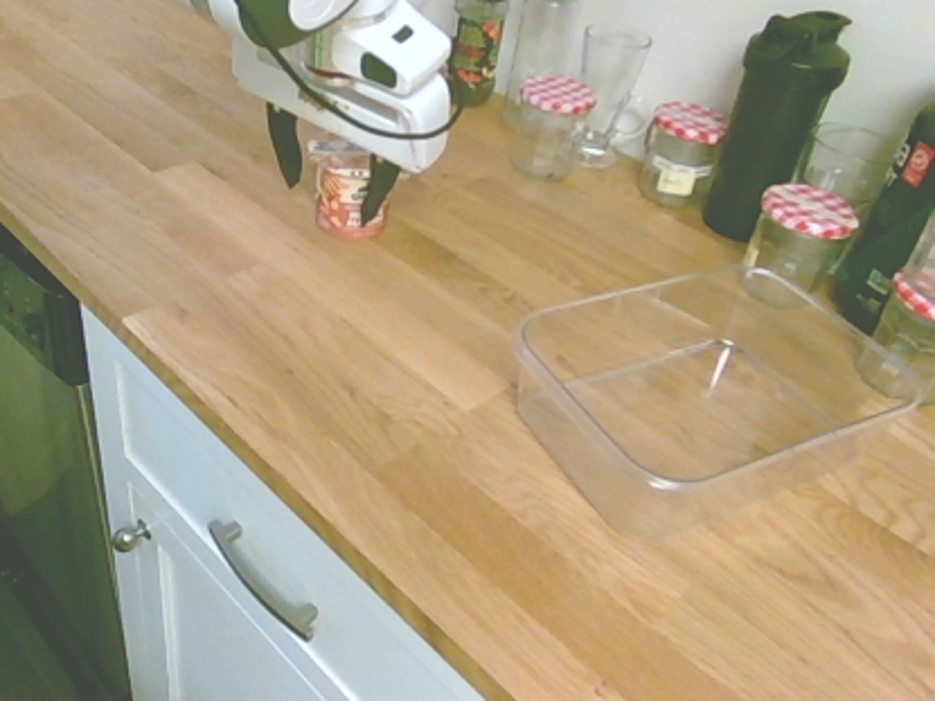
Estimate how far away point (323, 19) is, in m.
0.573
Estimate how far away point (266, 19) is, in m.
0.546
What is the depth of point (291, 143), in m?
0.796
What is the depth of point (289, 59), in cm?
72.2
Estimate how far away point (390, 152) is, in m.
0.719
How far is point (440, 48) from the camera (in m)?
0.667
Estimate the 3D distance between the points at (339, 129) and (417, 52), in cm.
10.9
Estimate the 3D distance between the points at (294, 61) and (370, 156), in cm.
9.9
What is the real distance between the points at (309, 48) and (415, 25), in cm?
8.2
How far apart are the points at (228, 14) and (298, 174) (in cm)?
29.0
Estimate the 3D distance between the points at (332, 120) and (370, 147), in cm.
4.0
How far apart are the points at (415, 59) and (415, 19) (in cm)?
4.4
